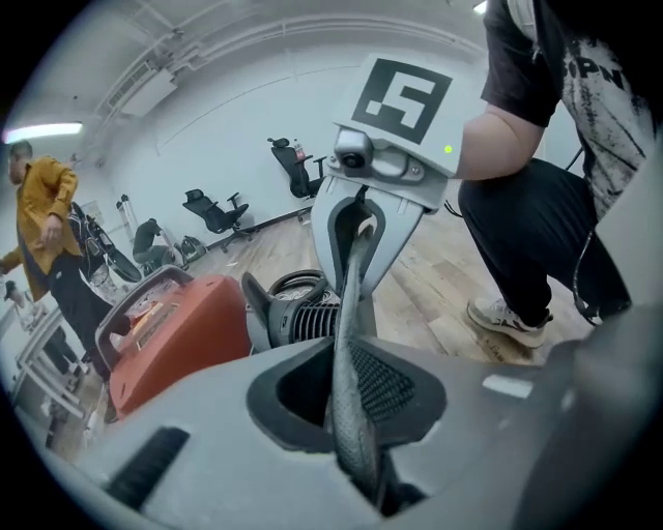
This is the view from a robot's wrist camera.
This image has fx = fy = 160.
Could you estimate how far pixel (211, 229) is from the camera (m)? ~1.826 meters
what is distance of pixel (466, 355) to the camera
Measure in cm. ~33.7 centimeters
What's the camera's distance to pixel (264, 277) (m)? ~1.010 meters
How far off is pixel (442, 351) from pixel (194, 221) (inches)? ~134.6 inches
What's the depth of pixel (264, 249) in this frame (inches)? ~59.0 inches
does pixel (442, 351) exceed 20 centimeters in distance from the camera Yes
